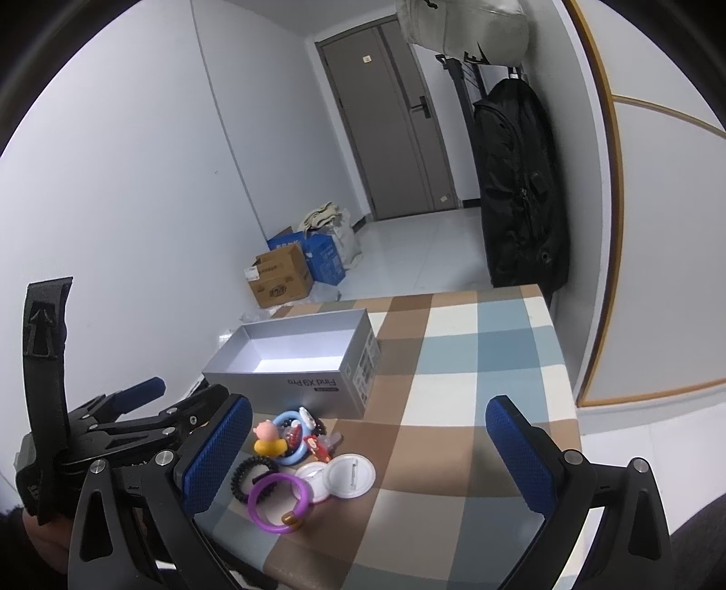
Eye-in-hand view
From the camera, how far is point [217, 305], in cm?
Around 113.3 cm.
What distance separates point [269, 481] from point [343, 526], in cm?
Looks like 7.1 cm.
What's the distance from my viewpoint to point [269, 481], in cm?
Its depth is about 18.7 cm.
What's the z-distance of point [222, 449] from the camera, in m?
Somewhere near 0.075 m.
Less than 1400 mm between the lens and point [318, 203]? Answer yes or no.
No.
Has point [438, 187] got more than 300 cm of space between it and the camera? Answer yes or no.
No.
